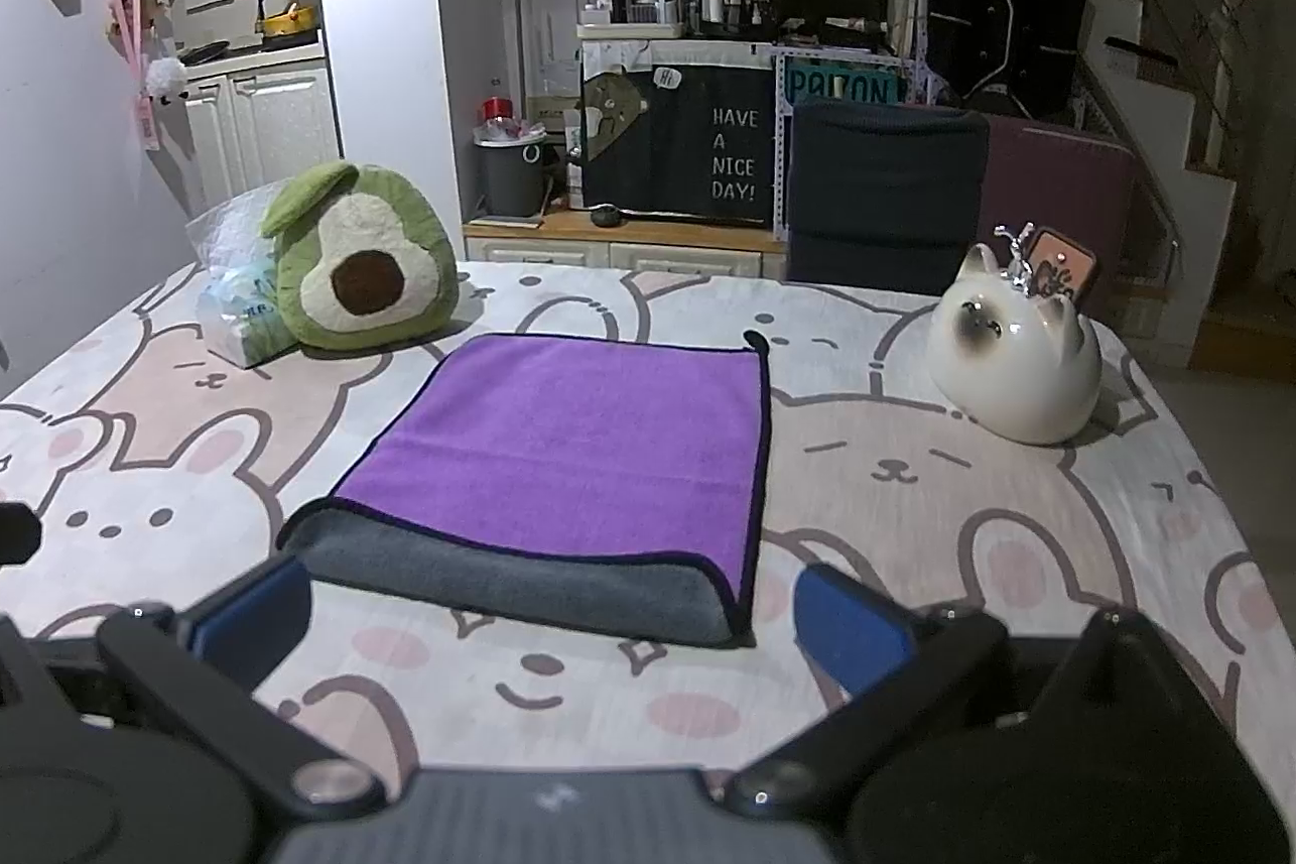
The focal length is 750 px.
Q1. If the image were rotated 90 degrees counterclockwise, would the green avocado plush be below or above the white cat-shaped ceramic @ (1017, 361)?
A1. Below.

Q2. If a spotlight sweeping sideways lit the white cat-shaped ceramic first and then the green avocado plush, which way was it moving, right or left?
A2. Left.

